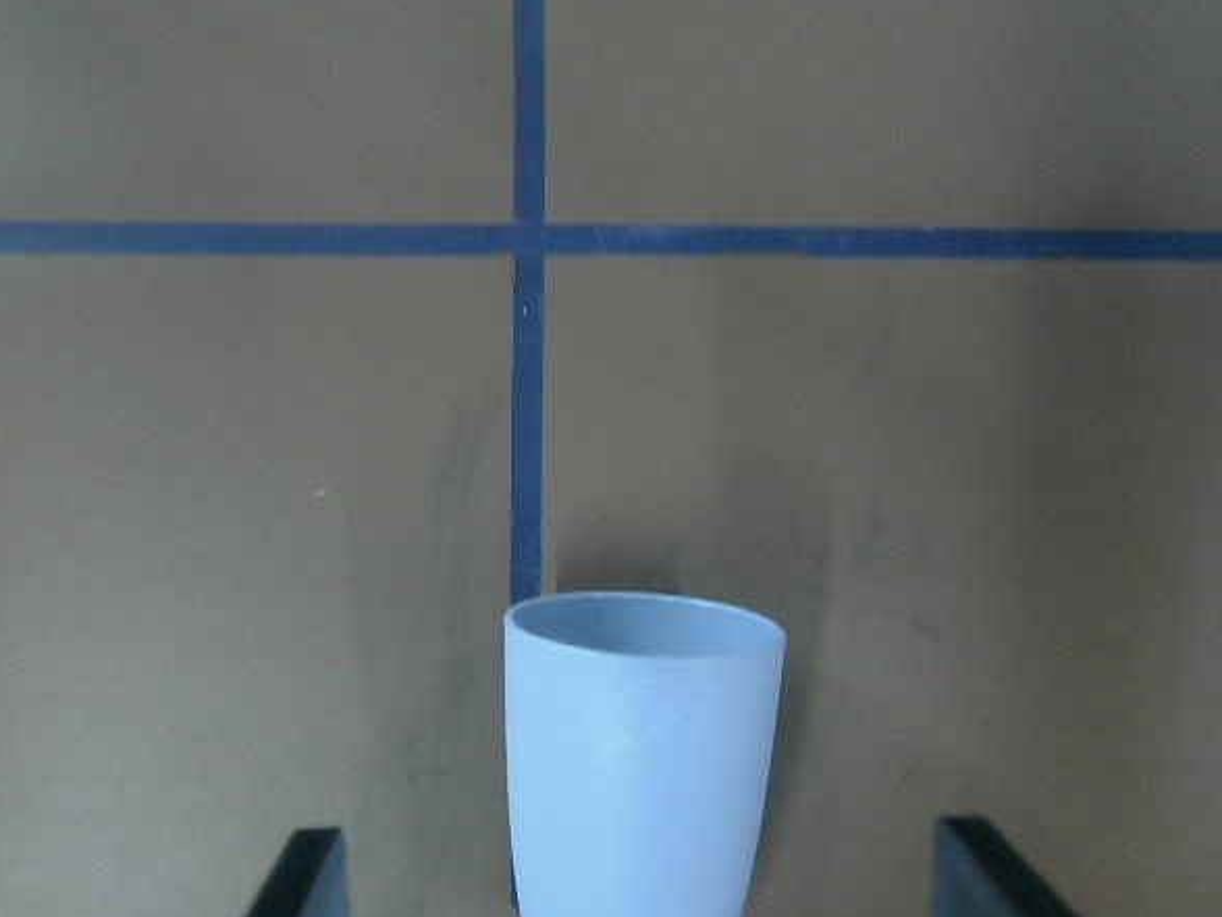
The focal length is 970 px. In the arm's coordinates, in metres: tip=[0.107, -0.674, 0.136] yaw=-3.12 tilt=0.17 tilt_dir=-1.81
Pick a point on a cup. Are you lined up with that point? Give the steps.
Cup: at (641, 816)
Spot straight below the gripper: (598, 748)
Offset right in the image: about 0.011 m
Offset up in the image: about -0.017 m
Image right, in the arm's axes = (cos(yaw), sin(yaw)) = (cos(-3.12), sin(-3.12)) = (-1.000, -0.022)
Image up, in the arm's axes = (-sin(yaw), cos(yaw)) = (0.022, -1.000)
Move = offset right * image right + offset up * image up = 0.011 * (-1.000, -0.022) + (-0.017) * (0.022, -1.000) = (-0.011, 0.017) m
Goal = tip + move = (0.107, -0.674) + (-0.011, 0.017) = (0.096, -0.657) m
Length of the move = sqrt((-0.011)^2 + 0.017^2) = 0.02025 m
Lined up (within 0.02 m)? 0.02025 >= 0.02, so no
